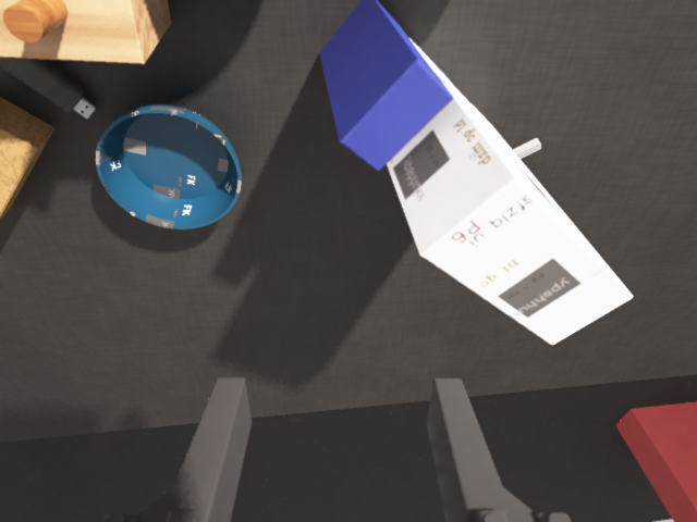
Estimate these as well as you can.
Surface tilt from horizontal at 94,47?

0 degrees

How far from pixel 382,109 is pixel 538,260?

6 centimetres

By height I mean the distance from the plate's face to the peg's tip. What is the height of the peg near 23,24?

2 centimetres

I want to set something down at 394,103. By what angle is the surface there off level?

0 degrees

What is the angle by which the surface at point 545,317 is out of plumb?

90 degrees

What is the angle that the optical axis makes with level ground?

47 degrees

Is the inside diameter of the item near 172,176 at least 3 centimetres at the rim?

Yep

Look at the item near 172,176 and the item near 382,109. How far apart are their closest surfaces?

6 centimetres

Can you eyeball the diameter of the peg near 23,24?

1 centimetre

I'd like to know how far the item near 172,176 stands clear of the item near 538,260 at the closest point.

7 centimetres

